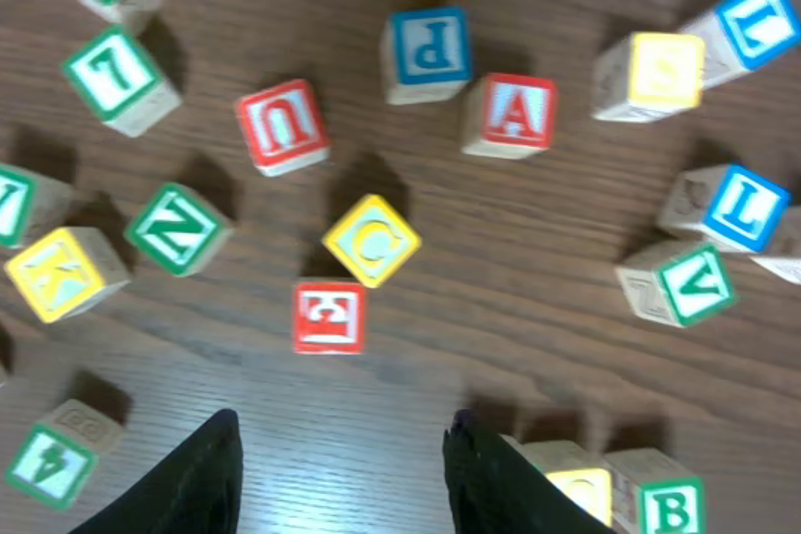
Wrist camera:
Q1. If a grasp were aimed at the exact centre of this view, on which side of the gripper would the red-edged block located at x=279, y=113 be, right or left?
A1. Left

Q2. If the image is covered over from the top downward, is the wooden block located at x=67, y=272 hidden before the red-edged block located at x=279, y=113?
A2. No

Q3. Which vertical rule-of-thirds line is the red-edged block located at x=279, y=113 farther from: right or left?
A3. Right

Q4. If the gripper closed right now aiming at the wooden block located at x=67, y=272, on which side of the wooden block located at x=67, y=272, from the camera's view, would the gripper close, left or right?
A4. Right

